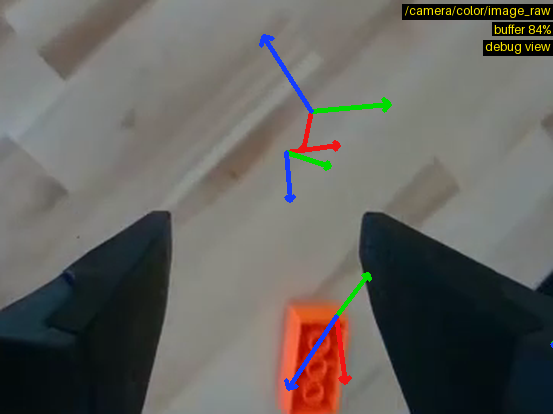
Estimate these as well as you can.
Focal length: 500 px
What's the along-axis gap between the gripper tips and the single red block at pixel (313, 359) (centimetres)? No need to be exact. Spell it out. thirteen centimetres
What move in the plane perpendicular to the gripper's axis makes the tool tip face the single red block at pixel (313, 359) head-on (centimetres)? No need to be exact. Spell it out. right four centimetres and down sixteen centimetres
